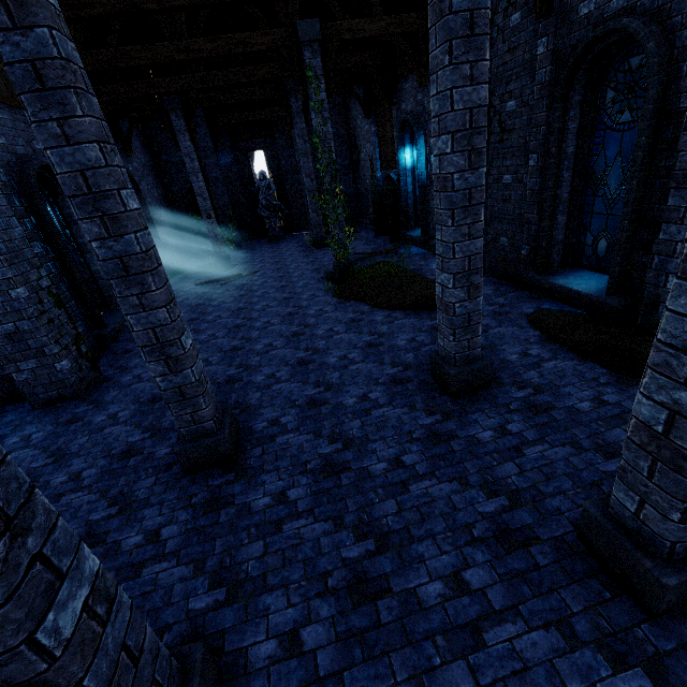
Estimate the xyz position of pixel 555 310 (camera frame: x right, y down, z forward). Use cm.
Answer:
(445, -69, 721)

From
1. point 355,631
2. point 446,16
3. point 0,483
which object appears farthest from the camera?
point 446,16

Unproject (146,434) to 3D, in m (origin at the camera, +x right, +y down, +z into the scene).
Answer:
(-3.31, 1.52, 5.77)

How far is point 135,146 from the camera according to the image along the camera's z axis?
16.2 metres

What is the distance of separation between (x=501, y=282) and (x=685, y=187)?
14.9ft

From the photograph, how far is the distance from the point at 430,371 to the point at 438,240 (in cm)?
222

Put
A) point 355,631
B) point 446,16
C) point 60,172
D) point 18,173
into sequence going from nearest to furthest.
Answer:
point 355,631
point 60,172
point 446,16
point 18,173

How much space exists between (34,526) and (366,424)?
4.01 m

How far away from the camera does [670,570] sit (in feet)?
8.07

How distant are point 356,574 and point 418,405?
8.61ft

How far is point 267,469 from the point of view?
4629 mm

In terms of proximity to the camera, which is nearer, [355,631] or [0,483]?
[0,483]

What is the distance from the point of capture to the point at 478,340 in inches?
201

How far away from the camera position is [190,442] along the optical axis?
4.58m

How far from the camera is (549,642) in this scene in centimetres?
261

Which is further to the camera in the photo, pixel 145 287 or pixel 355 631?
pixel 145 287

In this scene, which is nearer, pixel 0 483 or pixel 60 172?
pixel 0 483

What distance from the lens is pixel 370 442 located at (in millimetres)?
4773

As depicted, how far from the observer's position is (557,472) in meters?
3.89

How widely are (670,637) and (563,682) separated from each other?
0.90m

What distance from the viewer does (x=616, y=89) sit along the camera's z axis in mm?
5891

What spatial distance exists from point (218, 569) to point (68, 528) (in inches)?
90.4

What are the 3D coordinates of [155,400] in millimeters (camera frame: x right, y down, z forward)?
(-3672, 1119, 6695)
